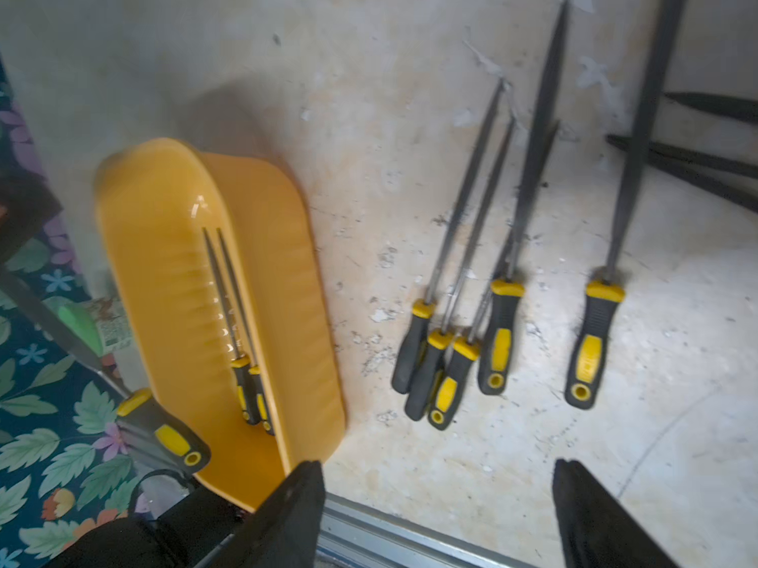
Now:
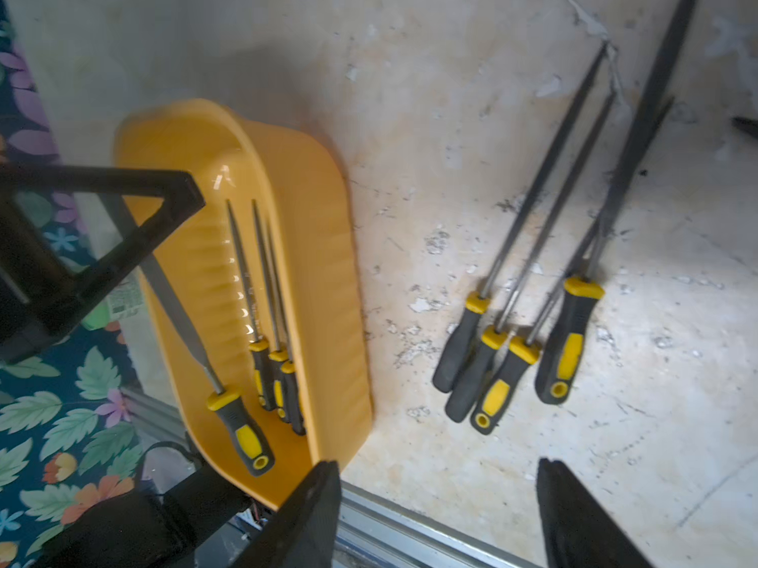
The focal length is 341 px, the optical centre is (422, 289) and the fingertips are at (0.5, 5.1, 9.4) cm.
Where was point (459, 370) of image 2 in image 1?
[413, 371]
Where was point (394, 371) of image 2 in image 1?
[362, 379]
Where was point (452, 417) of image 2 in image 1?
[411, 417]
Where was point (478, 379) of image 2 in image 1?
[429, 378]
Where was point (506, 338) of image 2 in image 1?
[452, 339]
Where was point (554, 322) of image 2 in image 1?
[488, 320]
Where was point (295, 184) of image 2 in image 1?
[252, 206]
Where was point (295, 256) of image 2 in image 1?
[254, 274]
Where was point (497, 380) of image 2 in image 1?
[445, 378]
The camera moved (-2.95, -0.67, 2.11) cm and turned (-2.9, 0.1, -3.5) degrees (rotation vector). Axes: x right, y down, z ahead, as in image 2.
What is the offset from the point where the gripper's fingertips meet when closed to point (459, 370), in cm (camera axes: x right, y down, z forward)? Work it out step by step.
Match in image 1: (413, 371)
Lens distortion: small
Without the rotation = (413, 371) rotated by (2.9, -0.1, 3.5) degrees = (408, 352)
Shift in x = 408 - 459 = -51 px
Pixels from centre = 408 - 422 = -14 px
Depth = (focal length * move right - pixels from centre * move ahead) / shift = (341 * (-2.95) - (-14) * 2.11) / (-51) = (-1005.95 - (-29.54)) / (-51) = -976.41 / (-51) = 19.1 cm
Right of the camera ≈ 2.1 cm
Down from the camera ≈ 4.3 cm
Offset = (right, down, depth) - fingertips = (2.1, 4.3, 19.1) - (0.5, 5.1, 9.4) = (1.6, -0.8, 9.7) cm
Between the fingers? no
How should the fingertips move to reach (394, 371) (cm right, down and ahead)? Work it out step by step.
Match in image 1: (362, 379)
Lens distortion: small
Without the rotation = (362, 379) rotated by (2.9, -0.1, 3.5) degrees = (357, 357)
Shift in x = 357 - 394 = -37 px
Pixels from centre = 357 - 422 = -65 px
Depth = (focal length * move right - pixels from centre * move ahead) / shift = (341 * (-2.95) - (-65) * 2.11) / (-37) = (-1005.95 - (-137.15)) / (-37) = -868.8 / (-37) = 23.5 cm
Right of the camera ≈ -2.0 cm
Down from the camera ≈ 5.3 cm
Offset = (right, down, depth) - fingertips = (-2.0, 5.3, 23.5) - (0.5, 5.1, 9.4) = (-2.5, 0.2, 14.1) cm
Between the fingers? no
